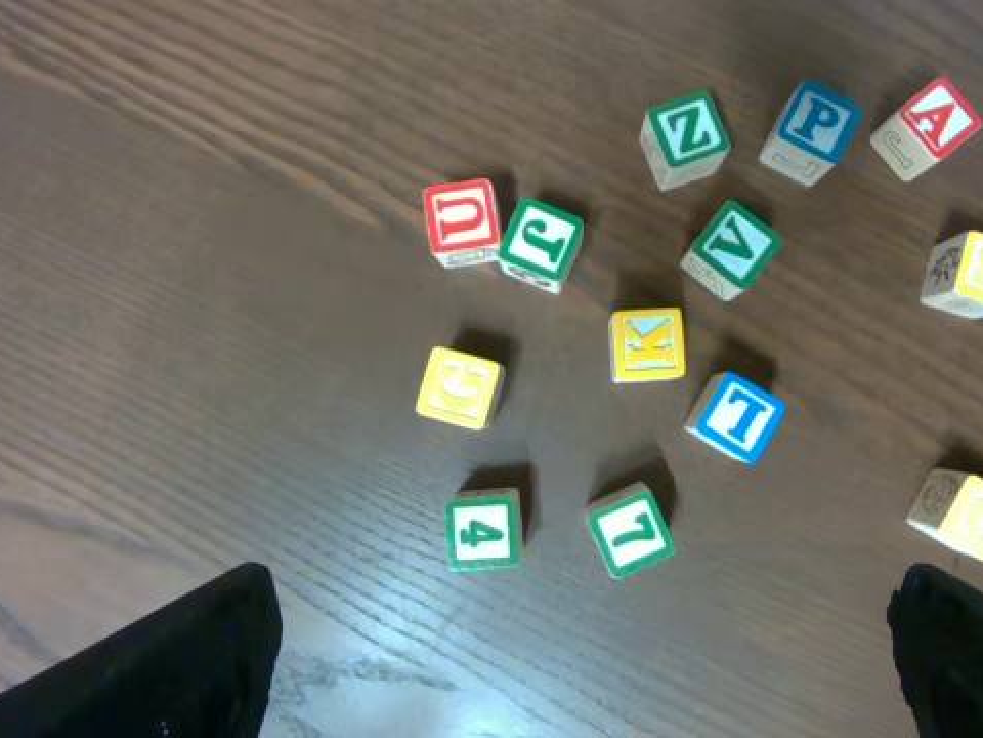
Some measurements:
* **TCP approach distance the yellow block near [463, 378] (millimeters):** 184
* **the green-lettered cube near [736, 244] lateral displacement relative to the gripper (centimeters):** 6.9 to the right
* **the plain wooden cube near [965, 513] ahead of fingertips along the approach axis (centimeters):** 16.0
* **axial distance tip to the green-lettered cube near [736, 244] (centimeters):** 21.6
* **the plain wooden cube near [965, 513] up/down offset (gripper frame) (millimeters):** 110 down
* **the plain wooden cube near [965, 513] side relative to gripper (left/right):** right
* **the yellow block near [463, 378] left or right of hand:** left
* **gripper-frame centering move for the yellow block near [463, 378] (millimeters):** 49 to the left, 57 down
